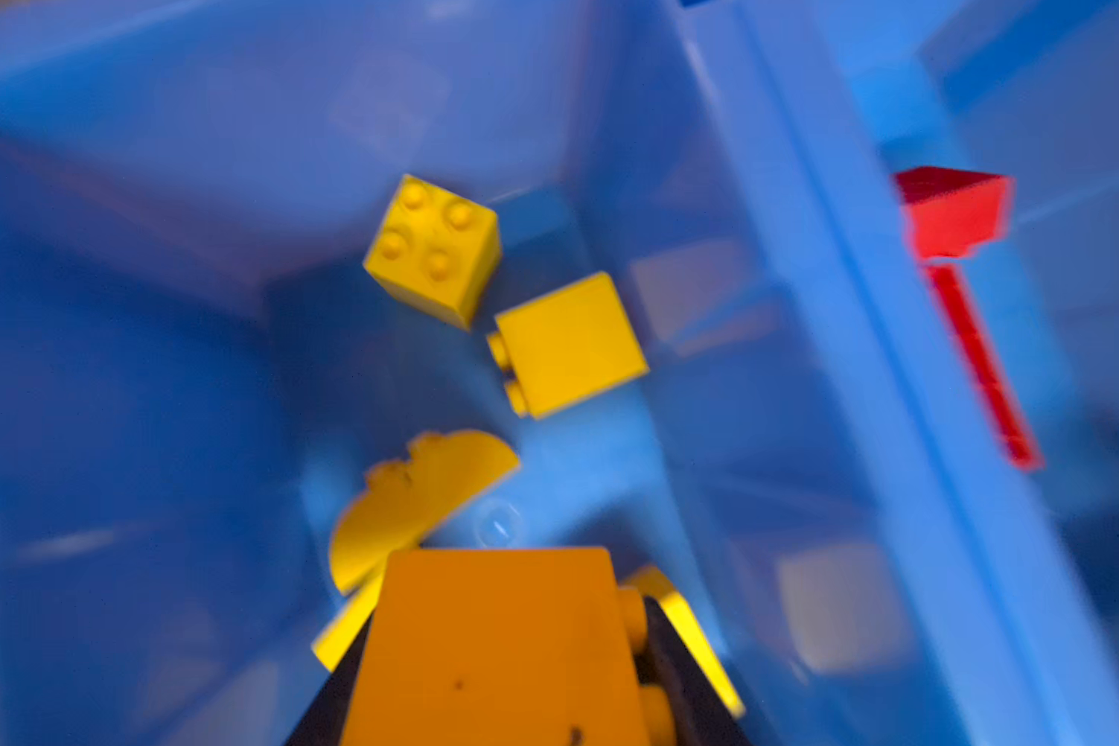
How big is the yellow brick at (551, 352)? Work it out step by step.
Actual size ≈ 4.1 cm
Edge pixels: (505, 372), (628, 321)
Apparent size = √((628 − 505)² + (372 − 321)²) = 133 px
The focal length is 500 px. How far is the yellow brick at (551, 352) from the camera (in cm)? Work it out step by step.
Distance from the camera = focal length × actual size ÷ apparent size = 500 × 4.1 ÷ 133 = 15.4 cm
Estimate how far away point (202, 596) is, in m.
0.122
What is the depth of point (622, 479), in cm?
18.0
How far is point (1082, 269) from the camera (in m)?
0.165
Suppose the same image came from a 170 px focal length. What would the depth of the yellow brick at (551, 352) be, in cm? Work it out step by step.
Distance from the camera = focal length × actual size ÷ apparent size = 170 × 4.1 ÷ 133 = 5.2 cm
